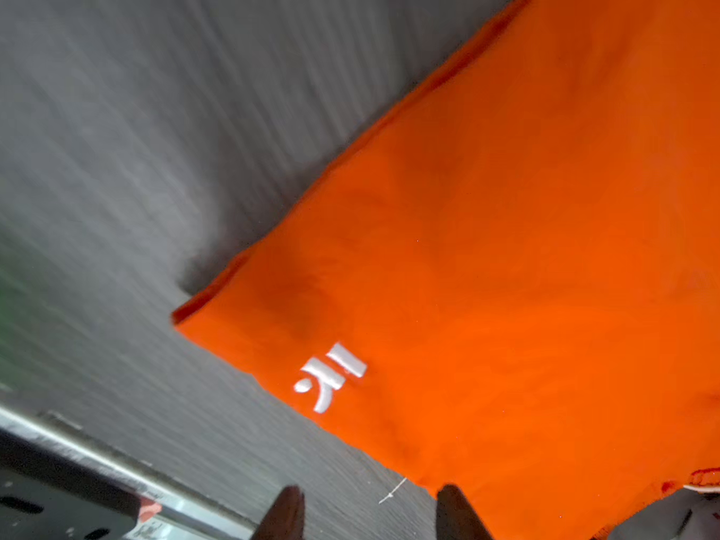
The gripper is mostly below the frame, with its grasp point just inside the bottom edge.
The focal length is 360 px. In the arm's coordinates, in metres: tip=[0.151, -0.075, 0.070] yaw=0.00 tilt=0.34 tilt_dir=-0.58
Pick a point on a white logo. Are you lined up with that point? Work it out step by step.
White logo: at (329, 378)
Spot straight below the gripper: (321, 363)
Gap right in the picture ≈ 0.003 m
Gap up in the picture ≈ -0.008 m
Picture right, in the arm's axes = (cos(yaw), sin(yaw)) = (cos(0.00), sin(0.00)) = (1.000, 0.000)
Picture up, in the arm's axes = (-sin(yaw), cos(yaw)) = (0.000, 1.000)
Move = gap right * picture right + gap up * picture up = 0.003 * (1.000, 0.000) + (-0.008) * (0.000, 1.000) = (0.003, -0.008) m
Target = tip + move = (0.151, -0.075) + (0.003, -0.008) = (0.154, -0.083) m
Length of the move = sqrt(0.003^2 + (-0.008)^2) = 0.009 m
Lined up (within 0.02 m)? 0.009 < 0.02, so yes
